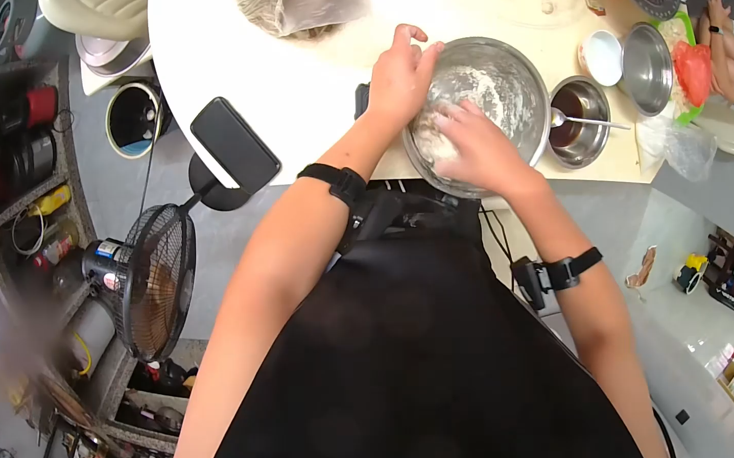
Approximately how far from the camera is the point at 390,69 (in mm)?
344

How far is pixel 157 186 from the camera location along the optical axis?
125.5 centimetres

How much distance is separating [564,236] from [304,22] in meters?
0.392

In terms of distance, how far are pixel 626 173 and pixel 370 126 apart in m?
0.691

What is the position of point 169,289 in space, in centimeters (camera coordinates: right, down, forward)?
(-40.9, 12.3, 54.3)

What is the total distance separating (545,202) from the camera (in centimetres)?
33.5

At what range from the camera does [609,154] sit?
55.2 centimetres

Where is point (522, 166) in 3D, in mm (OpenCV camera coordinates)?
(189, -77, 346)

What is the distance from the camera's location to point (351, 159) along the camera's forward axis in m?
0.321

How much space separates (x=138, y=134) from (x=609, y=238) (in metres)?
2.605

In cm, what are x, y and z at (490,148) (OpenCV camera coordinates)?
(14.9, -9.8, 35.2)

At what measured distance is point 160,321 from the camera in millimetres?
455

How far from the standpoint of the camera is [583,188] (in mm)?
1403

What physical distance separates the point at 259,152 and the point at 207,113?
0.367 ft

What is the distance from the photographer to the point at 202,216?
135.3cm

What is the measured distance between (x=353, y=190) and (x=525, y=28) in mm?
451

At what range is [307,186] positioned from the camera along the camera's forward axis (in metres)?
0.297
